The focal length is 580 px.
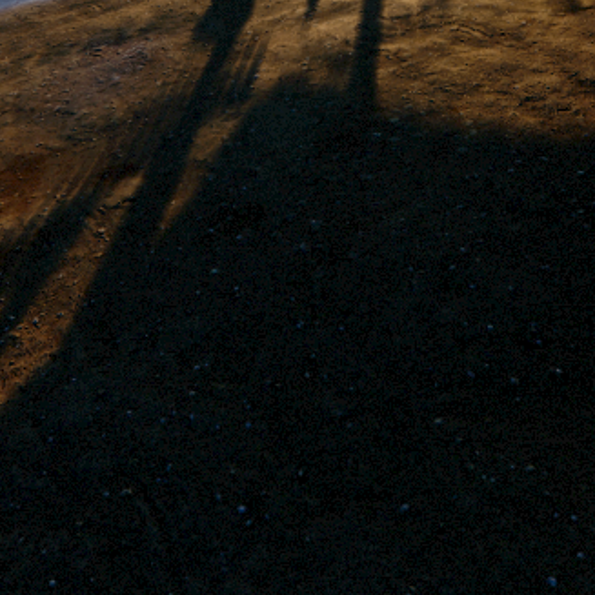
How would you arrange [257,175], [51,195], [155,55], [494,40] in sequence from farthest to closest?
[155,55], [494,40], [51,195], [257,175]

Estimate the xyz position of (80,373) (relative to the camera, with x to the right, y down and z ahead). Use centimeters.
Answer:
(-188, 65, 497)

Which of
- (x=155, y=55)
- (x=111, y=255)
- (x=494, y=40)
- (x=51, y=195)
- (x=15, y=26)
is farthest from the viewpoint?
(x=15, y=26)

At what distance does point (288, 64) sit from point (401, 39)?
1.59 meters

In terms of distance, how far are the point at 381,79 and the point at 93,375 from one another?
5.06 meters

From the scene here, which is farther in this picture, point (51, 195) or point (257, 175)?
point (51, 195)

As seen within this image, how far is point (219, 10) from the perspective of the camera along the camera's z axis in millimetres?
9637

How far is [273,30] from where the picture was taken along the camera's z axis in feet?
28.9

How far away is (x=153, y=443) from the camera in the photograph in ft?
14.6

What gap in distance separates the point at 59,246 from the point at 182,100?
9.47 feet

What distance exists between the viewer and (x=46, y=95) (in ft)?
28.1

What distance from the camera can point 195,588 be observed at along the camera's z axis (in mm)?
3761

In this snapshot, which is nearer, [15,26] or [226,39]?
[226,39]

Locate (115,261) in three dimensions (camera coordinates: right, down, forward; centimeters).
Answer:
(-189, -39, 592)

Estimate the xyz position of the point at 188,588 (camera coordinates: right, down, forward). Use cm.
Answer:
(-70, 184, 377)

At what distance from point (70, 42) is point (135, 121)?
344 cm

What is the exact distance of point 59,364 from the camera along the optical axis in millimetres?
5092

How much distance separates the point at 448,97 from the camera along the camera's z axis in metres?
6.91

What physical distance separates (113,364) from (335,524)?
2.33 m

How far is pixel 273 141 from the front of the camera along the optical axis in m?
6.80

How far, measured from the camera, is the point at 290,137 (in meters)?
6.80

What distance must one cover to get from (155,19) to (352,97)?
471 centimetres
